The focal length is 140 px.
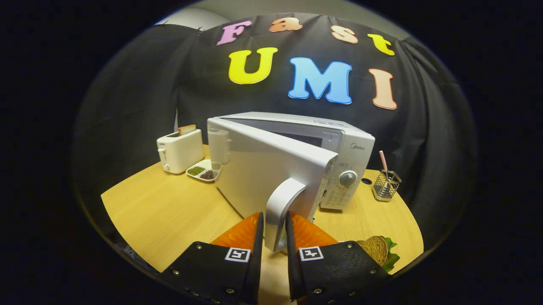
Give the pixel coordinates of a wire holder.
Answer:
(386, 184)

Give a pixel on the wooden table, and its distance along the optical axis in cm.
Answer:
(169,207), 30.4 cm

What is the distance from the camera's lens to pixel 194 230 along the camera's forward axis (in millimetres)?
250

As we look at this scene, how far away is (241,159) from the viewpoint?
0.693ft

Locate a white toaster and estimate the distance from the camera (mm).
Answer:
(180,151), 475 mm

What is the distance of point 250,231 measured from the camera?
0.099m

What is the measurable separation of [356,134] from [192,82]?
1081 millimetres

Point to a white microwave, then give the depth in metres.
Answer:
[340,148], 0.263 metres

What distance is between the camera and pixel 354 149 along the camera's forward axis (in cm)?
25.6

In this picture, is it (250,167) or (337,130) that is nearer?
(250,167)

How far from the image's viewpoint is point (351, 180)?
281mm

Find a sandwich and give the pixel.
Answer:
(377, 250)

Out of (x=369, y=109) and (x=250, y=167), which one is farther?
(x=369, y=109)

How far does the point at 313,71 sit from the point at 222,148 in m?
0.688

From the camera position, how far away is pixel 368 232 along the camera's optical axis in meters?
0.251

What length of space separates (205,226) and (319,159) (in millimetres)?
324

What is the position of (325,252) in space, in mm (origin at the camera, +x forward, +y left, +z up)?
(61, -31, -66)

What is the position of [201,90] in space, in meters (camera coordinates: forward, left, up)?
(0.759, 0.513, 0.540)

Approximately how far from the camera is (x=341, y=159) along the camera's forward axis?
0.893 feet

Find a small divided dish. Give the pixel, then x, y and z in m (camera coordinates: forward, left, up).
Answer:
(204, 170), at (0.522, 0.291, -0.061)

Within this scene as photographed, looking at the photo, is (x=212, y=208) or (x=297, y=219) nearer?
(x=297, y=219)

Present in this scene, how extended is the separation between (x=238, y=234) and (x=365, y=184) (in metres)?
0.577

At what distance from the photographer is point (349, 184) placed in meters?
0.287
